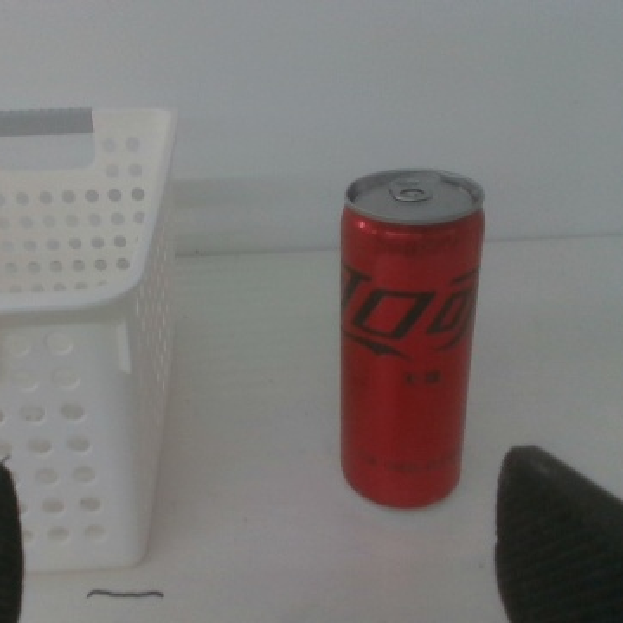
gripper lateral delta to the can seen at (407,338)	Right: 6.5 cm
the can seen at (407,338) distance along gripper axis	18.6 cm
